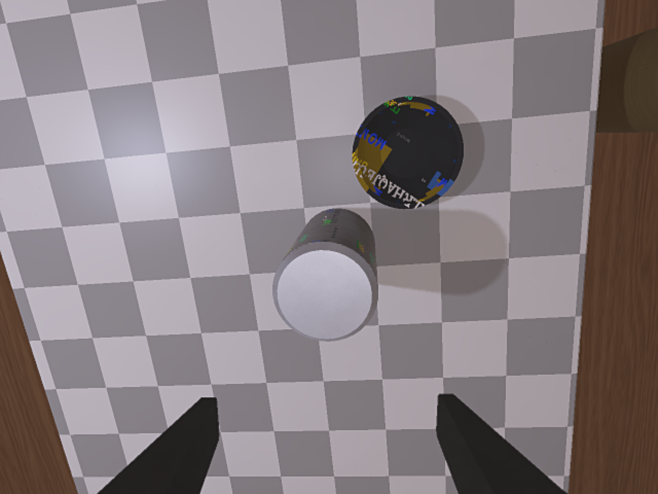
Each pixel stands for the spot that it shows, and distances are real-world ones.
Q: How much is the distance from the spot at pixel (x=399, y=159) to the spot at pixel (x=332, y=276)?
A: ~14.0 centimeters
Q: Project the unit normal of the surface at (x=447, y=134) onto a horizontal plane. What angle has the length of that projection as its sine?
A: ~47°
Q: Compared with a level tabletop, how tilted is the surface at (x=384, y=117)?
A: ~46°
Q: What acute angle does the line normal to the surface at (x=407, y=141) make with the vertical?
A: ~0°
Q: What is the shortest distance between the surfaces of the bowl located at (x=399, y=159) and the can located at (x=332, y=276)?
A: ~2.1 centimeters
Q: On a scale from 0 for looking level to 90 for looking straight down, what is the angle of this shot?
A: ~74°
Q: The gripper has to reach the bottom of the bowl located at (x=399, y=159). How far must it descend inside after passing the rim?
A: ~1.8 centimeters
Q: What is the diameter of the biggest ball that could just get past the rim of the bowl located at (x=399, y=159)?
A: ~7.8 centimeters
